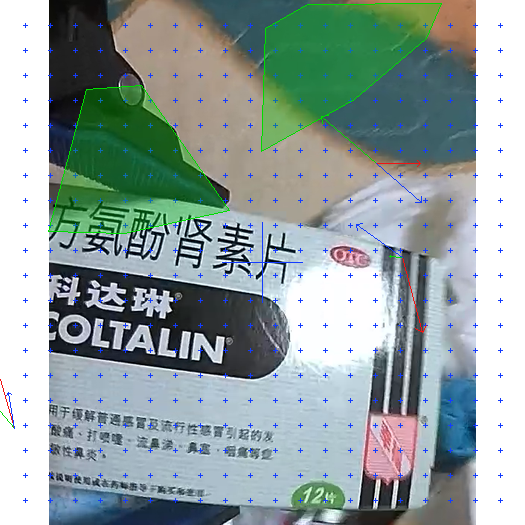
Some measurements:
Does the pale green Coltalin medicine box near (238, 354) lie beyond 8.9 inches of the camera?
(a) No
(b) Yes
(a) No
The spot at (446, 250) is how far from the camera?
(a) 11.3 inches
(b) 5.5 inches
(b) 5.5 inches
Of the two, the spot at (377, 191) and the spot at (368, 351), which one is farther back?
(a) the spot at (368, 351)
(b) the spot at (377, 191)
(b) the spot at (377, 191)
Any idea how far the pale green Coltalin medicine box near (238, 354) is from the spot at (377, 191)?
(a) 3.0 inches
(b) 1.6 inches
(a) 3.0 inches
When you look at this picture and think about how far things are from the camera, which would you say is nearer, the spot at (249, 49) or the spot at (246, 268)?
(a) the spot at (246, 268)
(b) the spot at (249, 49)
(a) the spot at (246, 268)
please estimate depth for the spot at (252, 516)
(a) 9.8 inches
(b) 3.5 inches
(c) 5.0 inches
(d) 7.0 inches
(c) 5.0 inches
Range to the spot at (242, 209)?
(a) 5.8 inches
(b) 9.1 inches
(a) 5.8 inches
